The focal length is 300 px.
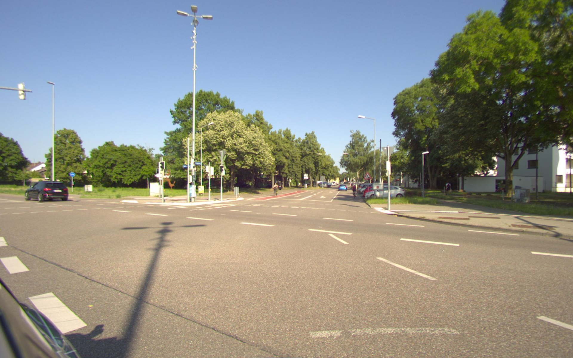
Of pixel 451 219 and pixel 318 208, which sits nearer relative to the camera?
pixel 451 219

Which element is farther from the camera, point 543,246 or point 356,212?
point 356,212

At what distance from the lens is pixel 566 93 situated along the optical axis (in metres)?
18.8

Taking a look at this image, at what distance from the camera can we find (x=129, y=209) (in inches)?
708

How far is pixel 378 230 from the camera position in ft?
33.5

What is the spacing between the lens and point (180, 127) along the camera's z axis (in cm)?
6820

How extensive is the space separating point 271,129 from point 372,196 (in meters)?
26.8

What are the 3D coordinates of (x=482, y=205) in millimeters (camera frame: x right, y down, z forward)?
(14174, 1920, 21032)

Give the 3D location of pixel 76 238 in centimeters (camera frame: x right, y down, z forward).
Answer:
(-544, 156, 788)

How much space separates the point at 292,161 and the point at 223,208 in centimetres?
5304

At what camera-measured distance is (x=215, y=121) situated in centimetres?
4028

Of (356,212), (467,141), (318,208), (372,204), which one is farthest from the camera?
(467,141)

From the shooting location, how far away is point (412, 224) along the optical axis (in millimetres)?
12000

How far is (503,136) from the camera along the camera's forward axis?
32731 millimetres

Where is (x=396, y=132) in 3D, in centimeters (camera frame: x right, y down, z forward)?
(2458, -952, 6382)

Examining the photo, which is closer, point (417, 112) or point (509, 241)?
point (509, 241)

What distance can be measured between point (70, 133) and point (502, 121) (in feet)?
295

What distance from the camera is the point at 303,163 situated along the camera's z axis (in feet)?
248

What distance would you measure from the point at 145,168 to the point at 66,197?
144 feet

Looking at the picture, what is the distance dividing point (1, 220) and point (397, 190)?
99.6 ft

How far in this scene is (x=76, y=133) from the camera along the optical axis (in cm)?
7934

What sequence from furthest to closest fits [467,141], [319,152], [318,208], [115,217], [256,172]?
[319,152]
[256,172]
[467,141]
[318,208]
[115,217]

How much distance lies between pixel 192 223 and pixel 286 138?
62245mm
